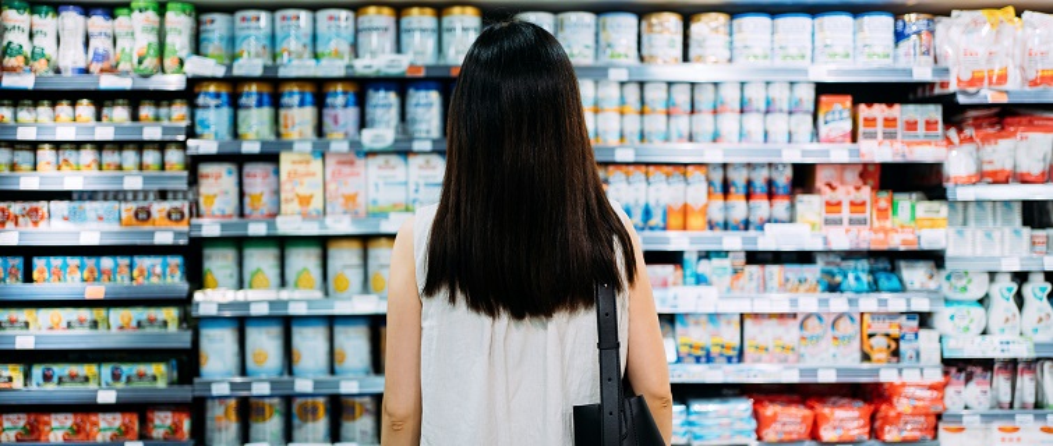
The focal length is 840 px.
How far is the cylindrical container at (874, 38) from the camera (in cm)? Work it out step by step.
Endpoints: (874, 12), (874, 65)
Real size ≈ 21.9 cm
Apparent size = 65 − 12 = 53 px
Depth = focal length × real size ÷ apparent size = 840 × 21.9 ÷ 53 = 347.1 cm
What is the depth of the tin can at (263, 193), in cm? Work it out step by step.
Endpoints: (259, 162), (260, 218)
Real size ≈ 23.5 cm
Apparent size = √((260 − 259)² + (218 − 162)²) = 56 px
Depth = focal length × real size ÷ apparent size = 840 × 23.5 ÷ 56 = 352.5 cm
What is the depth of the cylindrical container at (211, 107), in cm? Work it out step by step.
Endpoints: (213, 81), (213, 140)
Real size ≈ 24.2 cm
Apparent size = 140 − 81 = 59 px
Depth = focal length × real size ÷ apparent size = 840 × 24.2 ÷ 59 = 344.5 cm
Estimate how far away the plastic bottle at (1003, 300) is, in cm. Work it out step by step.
Endpoints: (1004, 272), (1003, 335)
Real size ≈ 26.9 cm
Apparent size = √((1004 − 1003)² + (335 − 272)²) = 63 px
Depth = focal length × real size ÷ apparent size = 840 × 26.9 ÷ 63 = 358.7 cm
